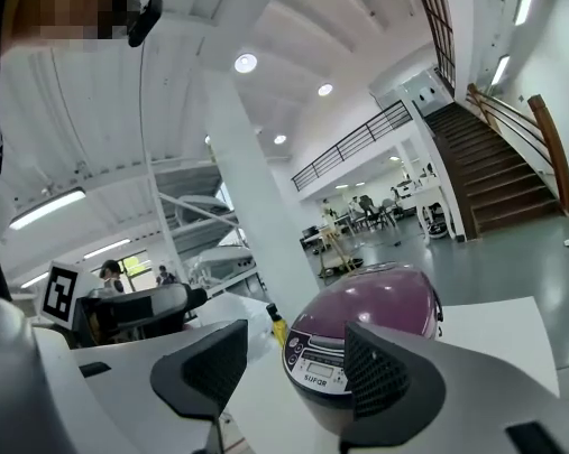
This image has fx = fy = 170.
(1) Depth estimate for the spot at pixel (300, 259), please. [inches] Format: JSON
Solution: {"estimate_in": 41.5}
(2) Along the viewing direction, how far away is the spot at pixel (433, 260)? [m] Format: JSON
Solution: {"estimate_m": 1.516}
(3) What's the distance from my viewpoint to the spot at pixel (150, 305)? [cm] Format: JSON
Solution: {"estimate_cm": 12.3}
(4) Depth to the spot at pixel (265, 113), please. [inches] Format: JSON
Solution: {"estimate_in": 244.5}
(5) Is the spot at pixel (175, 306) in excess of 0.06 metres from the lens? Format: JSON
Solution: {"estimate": true}
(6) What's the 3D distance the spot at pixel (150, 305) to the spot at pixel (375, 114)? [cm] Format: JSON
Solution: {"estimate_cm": 767.6}
